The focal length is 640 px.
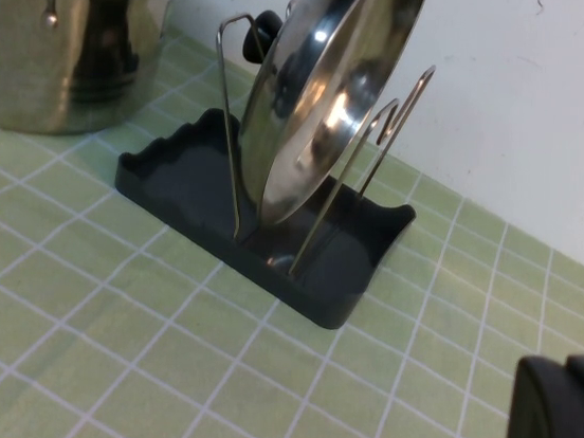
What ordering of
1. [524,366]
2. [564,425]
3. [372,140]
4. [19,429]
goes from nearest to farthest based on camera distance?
1. [564,425]
2. [524,366]
3. [19,429]
4. [372,140]

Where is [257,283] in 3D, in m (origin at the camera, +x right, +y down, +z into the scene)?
(-0.024, 0.045, 0.454)

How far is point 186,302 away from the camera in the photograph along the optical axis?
0.420 m

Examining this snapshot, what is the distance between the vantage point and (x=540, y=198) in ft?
2.050

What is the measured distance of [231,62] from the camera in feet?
2.285

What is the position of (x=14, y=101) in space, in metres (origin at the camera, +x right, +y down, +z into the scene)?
(-0.196, -0.083, 0.464)

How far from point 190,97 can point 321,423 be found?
33.9cm

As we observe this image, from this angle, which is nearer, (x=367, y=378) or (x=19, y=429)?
(x=19, y=429)

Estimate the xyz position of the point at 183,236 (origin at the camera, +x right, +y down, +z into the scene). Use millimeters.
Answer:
(-78, 13, 463)

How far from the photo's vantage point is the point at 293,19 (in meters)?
0.367

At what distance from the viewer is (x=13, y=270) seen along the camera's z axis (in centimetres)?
39.0

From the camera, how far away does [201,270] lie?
44.6cm

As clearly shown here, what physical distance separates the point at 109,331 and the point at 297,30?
206 mm

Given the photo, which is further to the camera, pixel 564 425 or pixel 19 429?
pixel 19 429

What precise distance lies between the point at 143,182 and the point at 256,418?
0.623 ft

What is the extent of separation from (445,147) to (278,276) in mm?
278

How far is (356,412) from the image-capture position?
1.328 feet

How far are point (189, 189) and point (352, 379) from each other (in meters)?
0.194

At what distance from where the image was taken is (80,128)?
50.1cm

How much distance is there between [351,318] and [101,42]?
0.264 metres

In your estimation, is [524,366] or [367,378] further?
[367,378]

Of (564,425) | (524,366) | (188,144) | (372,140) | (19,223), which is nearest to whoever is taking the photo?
(564,425)

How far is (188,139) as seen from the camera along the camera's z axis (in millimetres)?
545
